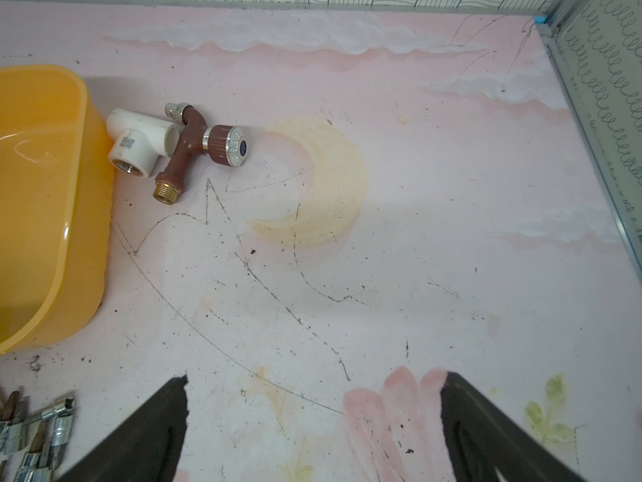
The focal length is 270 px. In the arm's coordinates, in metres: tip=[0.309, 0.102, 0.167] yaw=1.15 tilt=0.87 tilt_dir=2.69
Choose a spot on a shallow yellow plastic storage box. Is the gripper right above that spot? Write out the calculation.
Shallow yellow plastic storage box: at (22, 174)
Where the gripper would land: (306, 372)
Offset right in the picture ≈ -0.303 m
Offset up in the picture ≈ 0.173 m
Picture right, in the arm's axes = (cos(yaw), sin(yaw)) = (cos(1.15), sin(1.15)) = (0.408, 0.913)
Picture up, in the arm's axes = (-sin(yaw), cos(yaw)) = (-0.913, 0.408)
Move = offset right × picture right + offset up × picture up = -0.303 × (0.408, 0.913) + 0.173 × (-0.913, 0.408) = (-0.282, -0.206) m
New position = tip + move = (0.309, 0.102) + (-0.282, -0.206) = (0.027, -0.104) m
Length of the move = √((-0.282)² + (-0.206)²) = 0.349 m
Lined up (within 0.02 m)? 0.349 ≥ 0.02, so no
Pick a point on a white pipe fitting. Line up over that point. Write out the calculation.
White pipe fitting: at (145, 136)
Where the gripper would land: (306, 372)
Offset right in the picture ≈ -0.166 m
Offset up in the picture ≈ 0.200 m
Picture right, in the arm's axes = (cos(yaw), sin(yaw)) = (cos(1.15), sin(1.15)) = (0.408, 0.913)
Picture up, in the arm's axes = (-sin(yaw), cos(yaw)) = (-0.913, 0.408)
Move = offset right × picture right + offset up × picture up = -0.166 × (0.408, 0.913) + 0.200 × (-0.913, 0.408) = (-0.250, -0.070) m
New position = tip + move = (0.309, 0.102) + (-0.250, -0.070) = (0.059, 0.032) m
Length of the move = √((-0.250)² + (-0.070)²) = 0.260 m
Lined up to begin with (within 0.02 m)? 0.260 ≥ 0.02, so no
